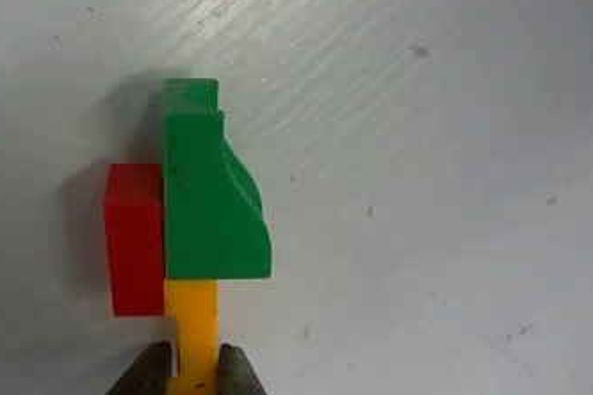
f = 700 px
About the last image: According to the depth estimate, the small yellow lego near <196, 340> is 13.2 centimeters from the camera.
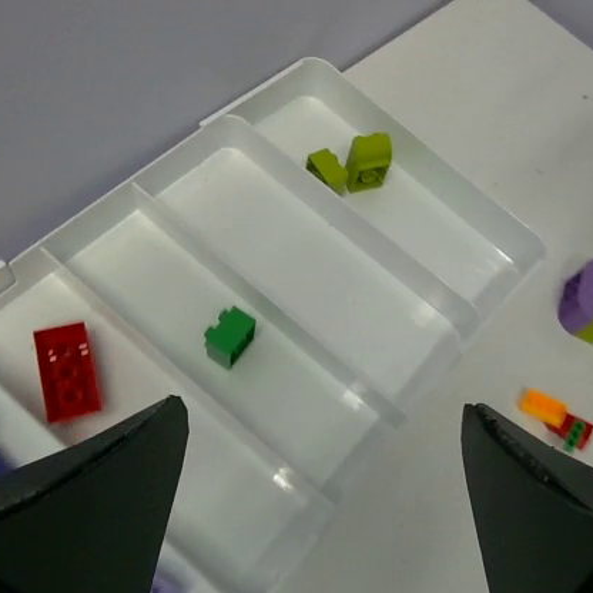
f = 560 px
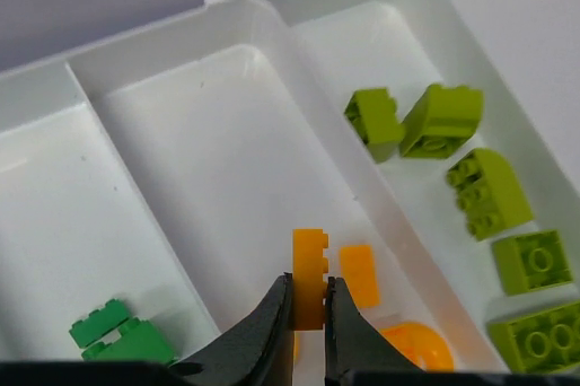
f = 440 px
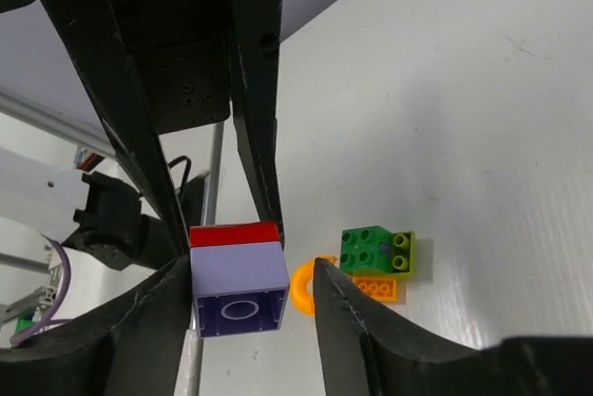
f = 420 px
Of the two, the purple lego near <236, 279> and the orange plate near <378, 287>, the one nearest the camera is the purple lego.
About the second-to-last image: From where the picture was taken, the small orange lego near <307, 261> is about 14.1 centimeters away.
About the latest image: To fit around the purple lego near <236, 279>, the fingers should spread 3.1 centimeters.
